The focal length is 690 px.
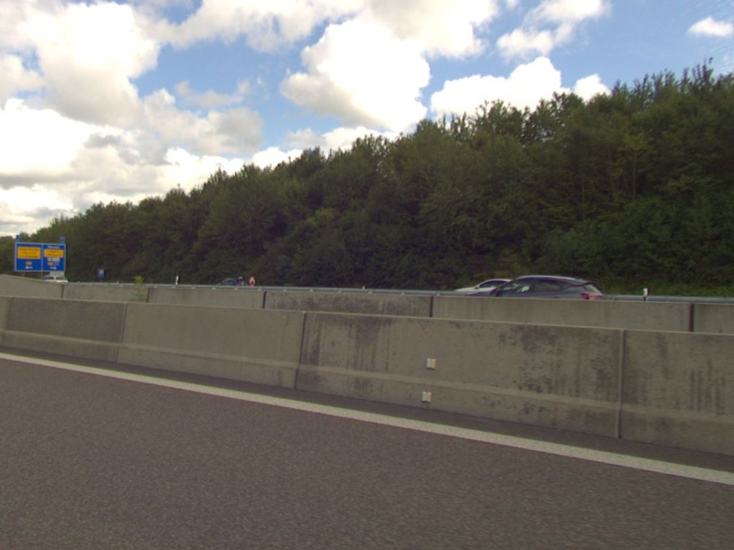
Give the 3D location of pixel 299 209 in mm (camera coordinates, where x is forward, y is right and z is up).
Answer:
(78985, -7899, 7395)

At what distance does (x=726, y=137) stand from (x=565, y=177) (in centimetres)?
1104

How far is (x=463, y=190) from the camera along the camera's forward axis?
61.1m

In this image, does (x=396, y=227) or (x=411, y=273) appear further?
(x=396, y=227)

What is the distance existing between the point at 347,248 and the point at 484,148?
16271mm

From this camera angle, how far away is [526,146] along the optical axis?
211 ft

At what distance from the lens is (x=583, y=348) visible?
6.40 m

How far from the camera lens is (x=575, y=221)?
183 feet

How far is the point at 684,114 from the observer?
178 feet

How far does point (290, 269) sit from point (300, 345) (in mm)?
66484

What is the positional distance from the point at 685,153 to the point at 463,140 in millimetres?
22886

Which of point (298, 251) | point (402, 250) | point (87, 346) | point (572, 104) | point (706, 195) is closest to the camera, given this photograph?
point (87, 346)

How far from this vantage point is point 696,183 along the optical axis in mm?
54788

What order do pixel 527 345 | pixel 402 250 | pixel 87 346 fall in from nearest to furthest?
pixel 527 345 → pixel 87 346 → pixel 402 250

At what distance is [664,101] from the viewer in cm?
6065

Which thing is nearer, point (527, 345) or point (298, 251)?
point (527, 345)

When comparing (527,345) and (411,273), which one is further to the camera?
(411,273)

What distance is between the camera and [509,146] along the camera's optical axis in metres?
59.4

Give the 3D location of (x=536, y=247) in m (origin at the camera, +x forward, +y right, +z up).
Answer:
(56.72, 13.17, 2.14)

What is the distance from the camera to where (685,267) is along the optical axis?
1937 inches

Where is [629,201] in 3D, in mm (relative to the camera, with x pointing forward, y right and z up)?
(51284, 18149, 5099)

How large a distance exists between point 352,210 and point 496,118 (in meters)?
17.2

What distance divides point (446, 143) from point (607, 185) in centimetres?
1750
